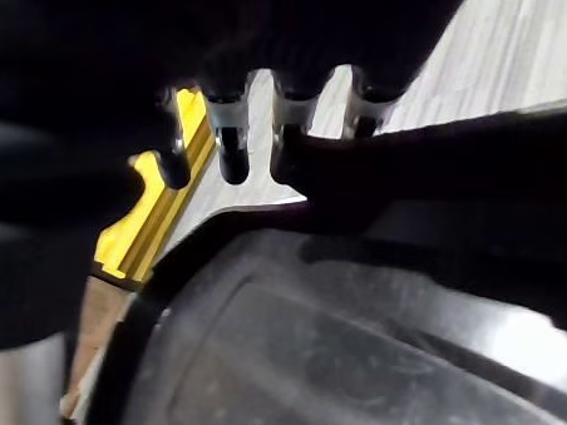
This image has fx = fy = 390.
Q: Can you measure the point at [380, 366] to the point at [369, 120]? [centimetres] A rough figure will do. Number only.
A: 8
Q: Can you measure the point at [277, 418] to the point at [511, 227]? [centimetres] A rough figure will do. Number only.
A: 9
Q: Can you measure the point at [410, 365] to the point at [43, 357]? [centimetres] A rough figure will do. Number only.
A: 10
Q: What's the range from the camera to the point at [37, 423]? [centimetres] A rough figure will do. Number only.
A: 8
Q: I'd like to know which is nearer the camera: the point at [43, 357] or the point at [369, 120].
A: point at [43, 357]
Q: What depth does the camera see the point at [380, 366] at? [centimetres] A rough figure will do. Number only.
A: 12
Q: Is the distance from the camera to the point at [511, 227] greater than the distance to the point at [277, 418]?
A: No
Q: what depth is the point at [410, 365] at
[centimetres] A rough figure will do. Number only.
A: 12
